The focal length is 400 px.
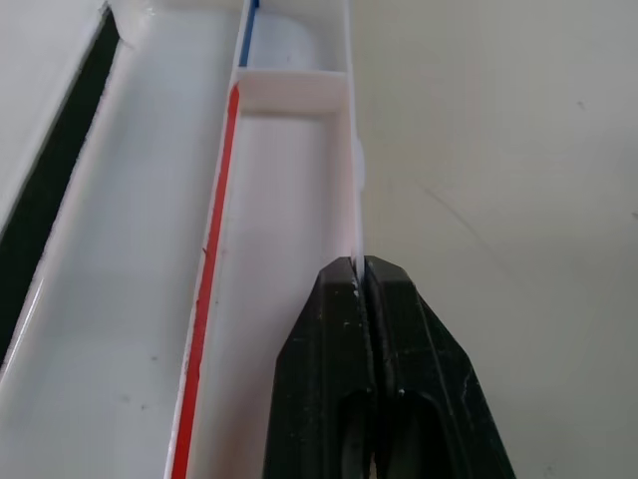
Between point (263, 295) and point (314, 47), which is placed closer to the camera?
point (263, 295)

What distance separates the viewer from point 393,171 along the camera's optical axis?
0.12 m

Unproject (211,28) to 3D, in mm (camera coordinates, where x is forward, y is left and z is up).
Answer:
(144, 39, 79)

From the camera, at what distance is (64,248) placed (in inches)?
4.03

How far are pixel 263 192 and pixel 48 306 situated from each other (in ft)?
0.21

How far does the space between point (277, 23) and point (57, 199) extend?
93 millimetres

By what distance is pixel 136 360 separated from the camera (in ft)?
0.30

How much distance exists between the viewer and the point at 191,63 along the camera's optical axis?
0.448 feet

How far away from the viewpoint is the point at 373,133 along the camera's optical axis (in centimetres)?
12.0

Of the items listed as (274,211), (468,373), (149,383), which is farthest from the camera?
(274,211)

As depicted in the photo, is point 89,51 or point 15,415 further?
point 89,51

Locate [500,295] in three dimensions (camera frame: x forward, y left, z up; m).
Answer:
(0.101, -0.047, -0.014)

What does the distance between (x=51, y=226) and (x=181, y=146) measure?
42mm

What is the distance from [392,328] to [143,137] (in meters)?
0.10

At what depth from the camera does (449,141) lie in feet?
0.41

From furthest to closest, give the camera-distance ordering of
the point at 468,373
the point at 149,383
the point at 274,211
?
the point at 274,211
the point at 149,383
the point at 468,373

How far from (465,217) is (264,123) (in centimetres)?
7.0

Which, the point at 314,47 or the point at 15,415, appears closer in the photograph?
the point at 15,415

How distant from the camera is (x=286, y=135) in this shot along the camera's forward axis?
129mm

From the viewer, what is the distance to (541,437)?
8.4 centimetres

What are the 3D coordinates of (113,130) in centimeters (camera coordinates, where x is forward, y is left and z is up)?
(12.0, 6.3, 3.4)

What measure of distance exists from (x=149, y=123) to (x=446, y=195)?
9.4 centimetres

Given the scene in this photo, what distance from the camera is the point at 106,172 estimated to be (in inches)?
4.47
